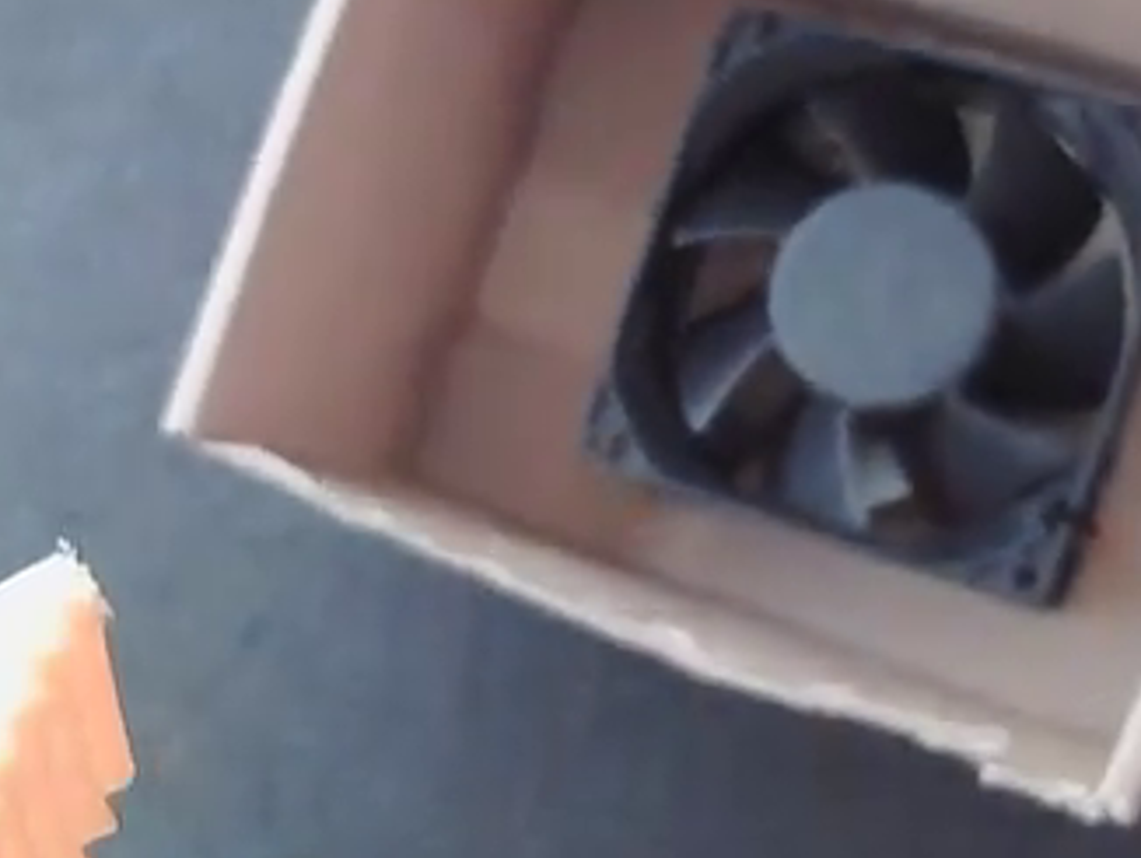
From this vantage point, how far off is the black cooling fan (inches)?
Answer:
13.6 inches
The black cooling fan width (inches)?
Answer:
3.6 inches
